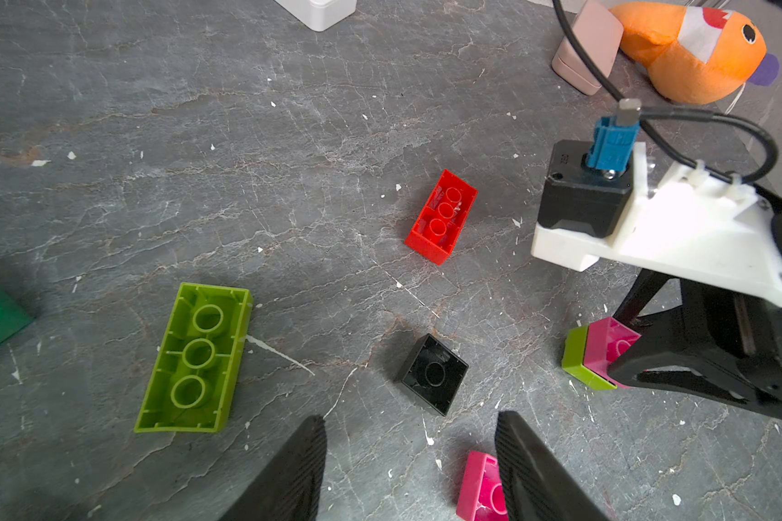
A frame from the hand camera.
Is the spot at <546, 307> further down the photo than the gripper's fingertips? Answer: No.
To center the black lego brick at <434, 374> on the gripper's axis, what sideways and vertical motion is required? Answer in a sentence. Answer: To line the gripper up with the black lego brick at <434, 374> in its own frame, it should move 13 mm right and 50 mm down.
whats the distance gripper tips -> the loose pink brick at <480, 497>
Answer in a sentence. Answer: The separation between the fingertips and the loose pink brick at <480, 497> measures 107 mm.
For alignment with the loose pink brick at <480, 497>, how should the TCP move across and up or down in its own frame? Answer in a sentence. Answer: Aligning the claw with the loose pink brick at <480, 497> in the gripper's own frame takes 37 mm right and 95 mm down.
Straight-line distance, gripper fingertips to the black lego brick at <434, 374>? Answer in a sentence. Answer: Distance from the claw tips to the black lego brick at <434, 374> is estimated at 88 mm.
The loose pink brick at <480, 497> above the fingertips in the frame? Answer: No.
